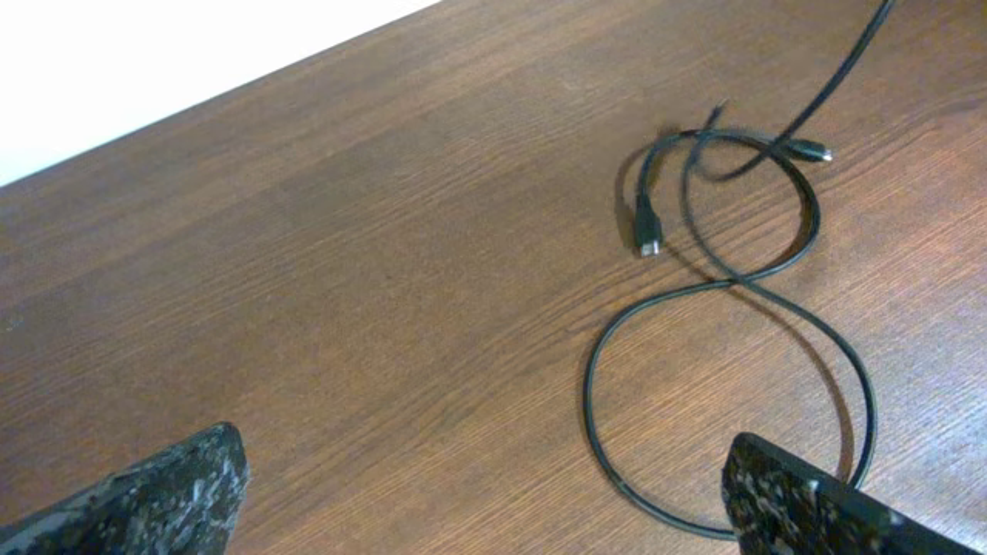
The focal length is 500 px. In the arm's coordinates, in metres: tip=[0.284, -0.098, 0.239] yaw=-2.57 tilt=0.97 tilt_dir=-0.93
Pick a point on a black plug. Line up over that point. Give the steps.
Black plug: at (650, 238)
Going straight down, the gripper lands at: (528, 525)
Offset right in the picture ≈ 0.100 m
Offset up in the picture ≈ 0.204 m
Picture right, in the arm's axes = (cos(yaw), sin(yaw)) = (cos(-2.57), sin(-2.57)) = (-0.841, -0.541)
Picture up, in the arm's axes = (-sin(yaw), cos(yaw)) = (0.541, -0.841)
Move = offset right × picture right + offset up × picture up = 0.100 × (-0.841, -0.541) + 0.204 × (0.541, -0.841) = (0.026, -0.226) m
Goal = tip + move = (0.284, -0.098) + (0.026, -0.226) = (0.310, -0.324) m
Length of the move = √(0.026² + (-0.226)²) = 0.227 m
Already lined up (within 0.02 m)? 0.227 ≥ 0.02, so no
